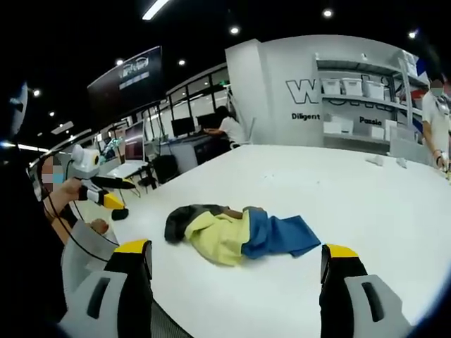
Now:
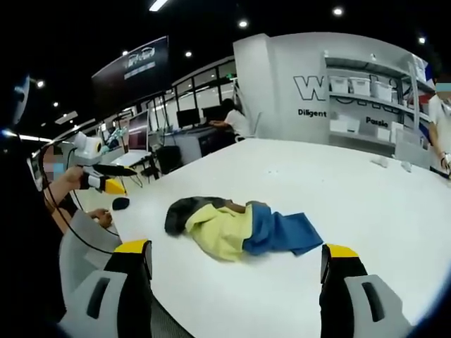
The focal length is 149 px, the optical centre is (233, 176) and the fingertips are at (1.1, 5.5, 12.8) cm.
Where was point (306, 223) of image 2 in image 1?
[302, 225]
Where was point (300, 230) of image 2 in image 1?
[297, 233]
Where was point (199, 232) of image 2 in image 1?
[198, 239]
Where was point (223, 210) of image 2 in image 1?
[220, 217]
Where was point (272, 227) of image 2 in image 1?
[269, 231]
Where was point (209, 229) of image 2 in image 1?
[208, 235]
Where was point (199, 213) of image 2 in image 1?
[198, 220]
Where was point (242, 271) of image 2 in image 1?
[241, 275]
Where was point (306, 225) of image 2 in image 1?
[303, 227]
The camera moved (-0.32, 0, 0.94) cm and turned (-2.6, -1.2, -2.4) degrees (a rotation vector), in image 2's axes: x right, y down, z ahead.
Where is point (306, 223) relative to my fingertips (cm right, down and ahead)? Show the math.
In image 1: (302, 225)
Lens distortion: too large to triangulate
Depth by eye ≈ 31.7 cm
Right of the camera ≈ 17.4 cm
Down from the camera ≈ 11.3 cm
Offset = (right, down, depth) − fingertips = (17.4, 11.3, 31.7) − (1.1, 5.5, 12.8) = (16.3, 5.8, 18.9) cm
Between the fingers? no
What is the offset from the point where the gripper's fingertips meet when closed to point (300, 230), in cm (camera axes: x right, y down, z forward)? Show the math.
In image 1: (297, 233)
Lens distortion: too large to triangulate
Depth by eye ≈ 30.4 cm
Right of the camera ≈ 15.4 cm
Down from the camera ≈ 12.4 cm
Offset = (right, down, depth) − fingertips = (15.4, 12.4, 30.4) − (1.1, 5.5, 12.8) = (14.3, 6.9, 17.6) cm
Between the fingers? no
